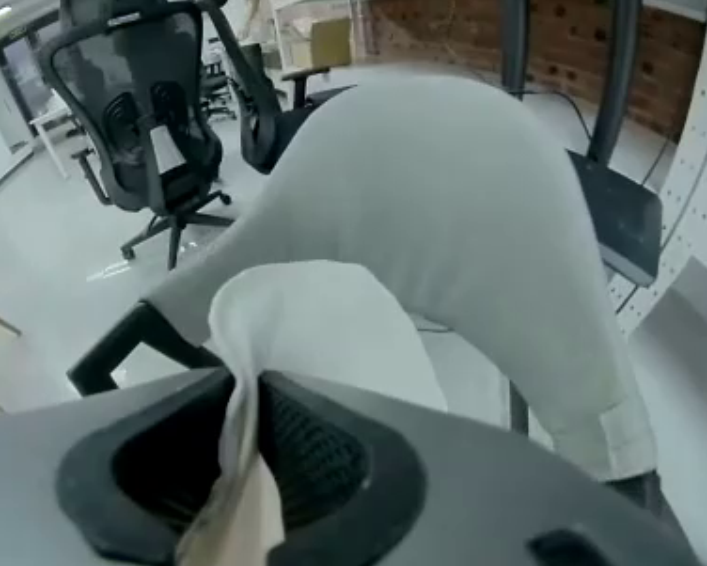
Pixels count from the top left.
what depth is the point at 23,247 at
1140mm
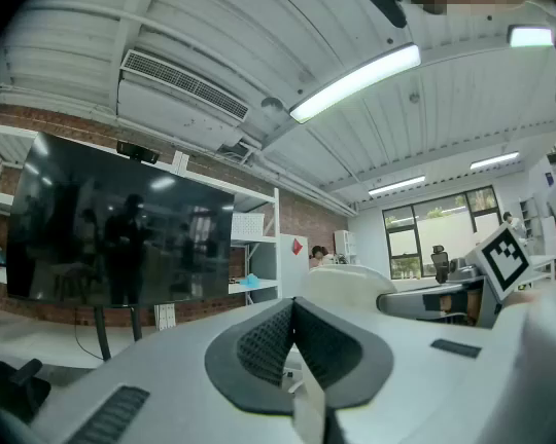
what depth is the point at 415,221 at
3751mm
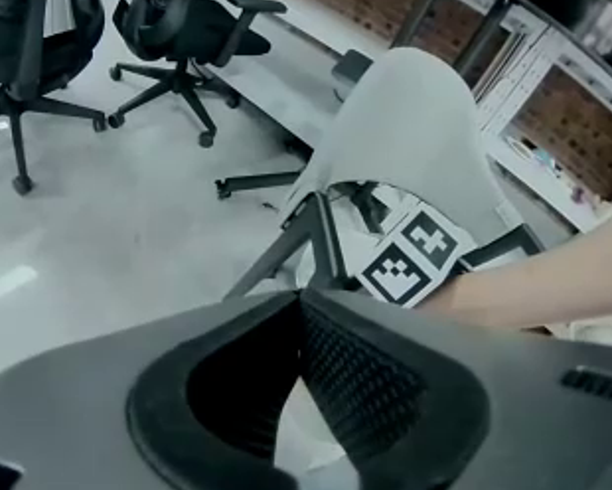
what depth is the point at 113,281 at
774mm
